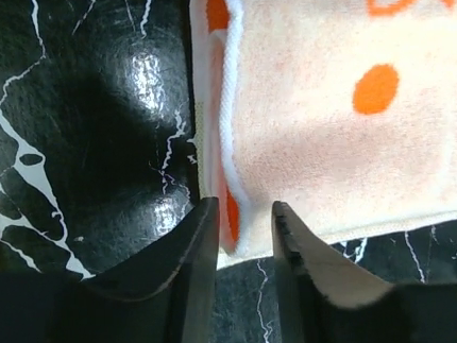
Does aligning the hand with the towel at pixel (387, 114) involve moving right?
Yes
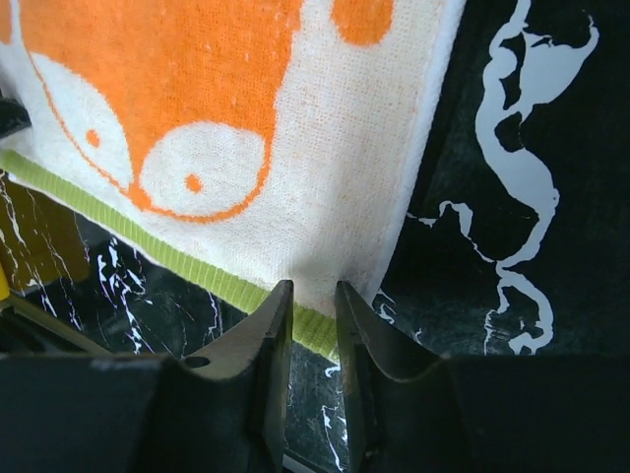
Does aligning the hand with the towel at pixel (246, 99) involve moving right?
No
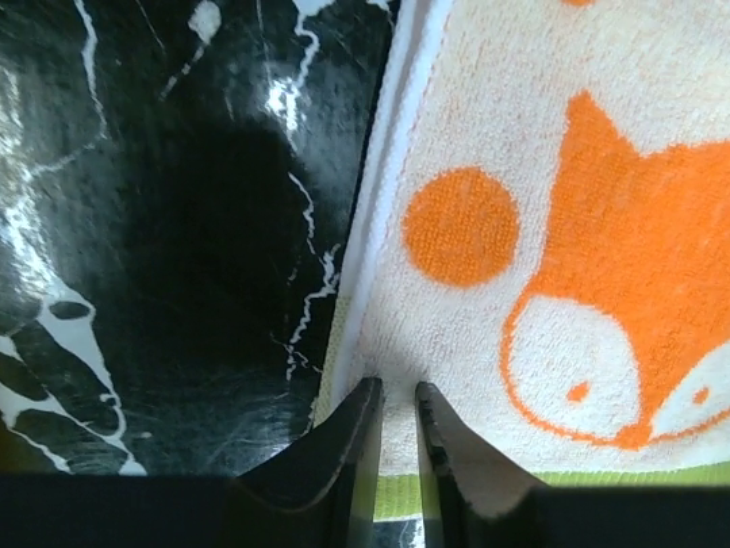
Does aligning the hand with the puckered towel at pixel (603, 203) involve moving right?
Yes
